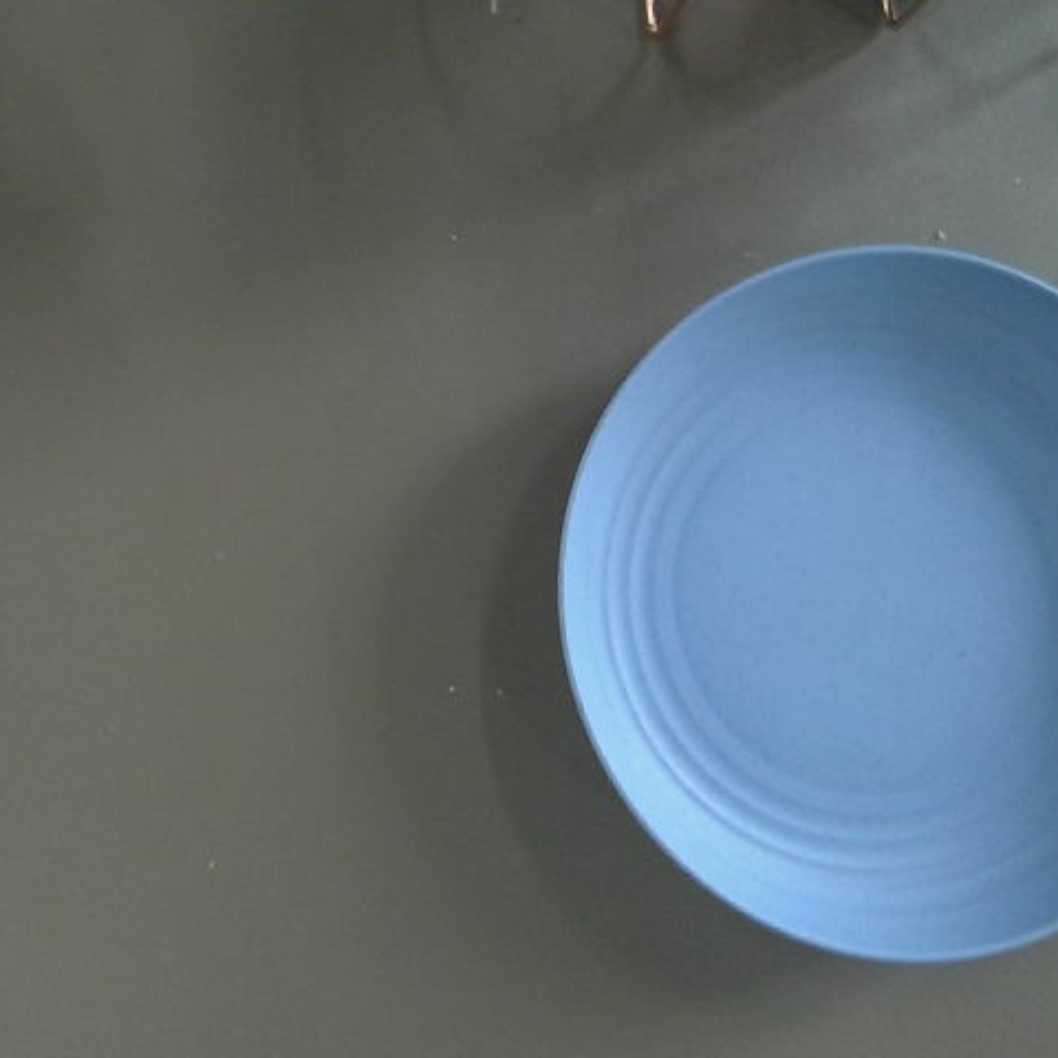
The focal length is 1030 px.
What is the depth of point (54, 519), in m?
0.33
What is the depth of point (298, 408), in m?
0.33
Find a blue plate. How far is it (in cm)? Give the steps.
Location: (843, 598)
Edge pixels: (821, 254), (821, 946)
Size in the image = 946 - 254 = 692 px
True size ≈ 21.2 cm
Depth = focal length * true size / size in the image = 1030 * 21.2 / 692 = 31.6 cm
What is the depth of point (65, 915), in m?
0.32
